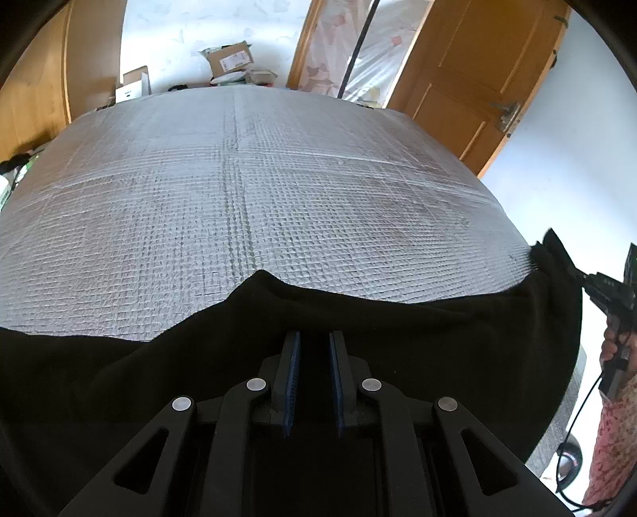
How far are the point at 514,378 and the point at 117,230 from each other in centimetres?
34.2

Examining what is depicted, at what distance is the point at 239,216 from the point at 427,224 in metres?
0.185

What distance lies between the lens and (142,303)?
117 mm

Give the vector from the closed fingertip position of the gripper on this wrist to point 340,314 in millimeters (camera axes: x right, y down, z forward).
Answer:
(13, -12, 4)

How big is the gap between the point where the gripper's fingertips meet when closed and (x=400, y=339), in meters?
0.054

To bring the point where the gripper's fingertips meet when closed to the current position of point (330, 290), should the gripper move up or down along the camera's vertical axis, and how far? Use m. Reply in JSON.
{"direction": "up", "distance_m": 0.024}

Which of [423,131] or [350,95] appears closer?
[423,131]

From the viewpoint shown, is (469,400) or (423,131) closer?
(469,400)

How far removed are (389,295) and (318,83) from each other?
5.681 ft

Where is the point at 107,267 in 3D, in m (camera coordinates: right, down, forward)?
(-0.141, -0.004, 0.121)

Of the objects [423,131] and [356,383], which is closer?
[356,383]

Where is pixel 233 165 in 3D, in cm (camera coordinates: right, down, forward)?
(-8.0, -10.4, 21.0)

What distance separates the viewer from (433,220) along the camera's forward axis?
0.246 metres

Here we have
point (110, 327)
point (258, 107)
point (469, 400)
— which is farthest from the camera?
point (258, 107)

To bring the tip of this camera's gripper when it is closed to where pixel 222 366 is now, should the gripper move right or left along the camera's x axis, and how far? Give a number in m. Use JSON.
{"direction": "left", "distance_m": 0.046}

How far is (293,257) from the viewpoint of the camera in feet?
0.544

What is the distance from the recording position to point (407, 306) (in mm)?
152

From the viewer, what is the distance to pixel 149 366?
0.092m

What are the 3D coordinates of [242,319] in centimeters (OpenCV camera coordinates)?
(-3.6, 2.3, 11.5)

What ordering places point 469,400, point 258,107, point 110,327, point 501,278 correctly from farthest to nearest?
point 258,107, point 501,278, point 469,400, point 110,327

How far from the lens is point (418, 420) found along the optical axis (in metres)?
0.063

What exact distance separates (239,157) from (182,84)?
4.012ft

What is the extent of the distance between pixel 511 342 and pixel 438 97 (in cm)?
152.1

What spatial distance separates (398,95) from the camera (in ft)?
4.533

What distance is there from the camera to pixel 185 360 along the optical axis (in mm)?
101

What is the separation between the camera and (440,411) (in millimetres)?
61

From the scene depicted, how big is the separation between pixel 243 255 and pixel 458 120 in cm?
139.5
